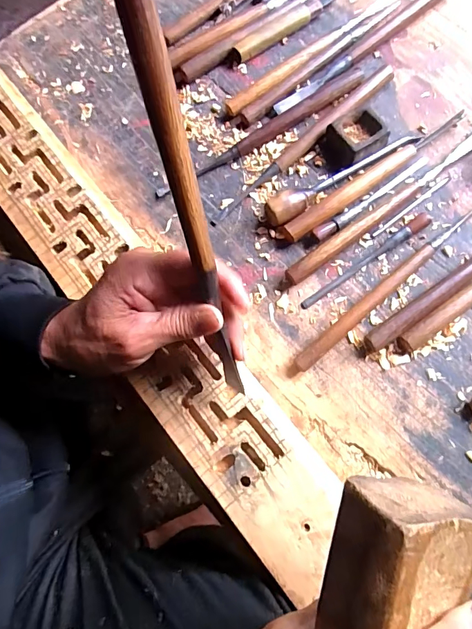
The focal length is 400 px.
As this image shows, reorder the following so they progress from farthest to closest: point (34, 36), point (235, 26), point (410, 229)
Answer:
point (34, 36) > point (235, 26) > point (410, 229)

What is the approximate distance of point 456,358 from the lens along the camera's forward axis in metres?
0.346

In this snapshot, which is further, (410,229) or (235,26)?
(235,26)

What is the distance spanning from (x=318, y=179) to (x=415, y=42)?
0.688 feet

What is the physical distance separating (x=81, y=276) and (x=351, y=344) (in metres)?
0.253

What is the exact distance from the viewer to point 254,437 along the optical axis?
325 mm

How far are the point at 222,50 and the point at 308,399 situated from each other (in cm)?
39.4

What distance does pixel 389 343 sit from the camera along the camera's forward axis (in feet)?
1.149

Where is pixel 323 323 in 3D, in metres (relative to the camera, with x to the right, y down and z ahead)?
(0.084, 0.009, 0.370)

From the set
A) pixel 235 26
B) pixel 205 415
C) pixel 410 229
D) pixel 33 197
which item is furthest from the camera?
pixel 235 26

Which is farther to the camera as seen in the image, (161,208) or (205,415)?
(161,208)

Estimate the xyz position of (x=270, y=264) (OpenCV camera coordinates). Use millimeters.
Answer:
(36, -49, 392)

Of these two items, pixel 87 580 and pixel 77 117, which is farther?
pixel 77 117

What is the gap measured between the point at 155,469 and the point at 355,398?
1.903 ft

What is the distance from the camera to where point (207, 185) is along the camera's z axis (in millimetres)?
425

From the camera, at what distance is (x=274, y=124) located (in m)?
0.419

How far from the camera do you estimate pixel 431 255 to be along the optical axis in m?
0.370

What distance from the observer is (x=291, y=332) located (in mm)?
372

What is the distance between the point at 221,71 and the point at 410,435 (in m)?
0.433

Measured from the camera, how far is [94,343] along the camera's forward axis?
0.279m

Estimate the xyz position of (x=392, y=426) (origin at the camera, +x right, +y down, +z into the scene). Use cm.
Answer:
(13.7, 9.7, 33.9)

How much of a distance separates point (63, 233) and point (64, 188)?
0.154 feet

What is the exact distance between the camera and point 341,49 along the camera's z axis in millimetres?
439
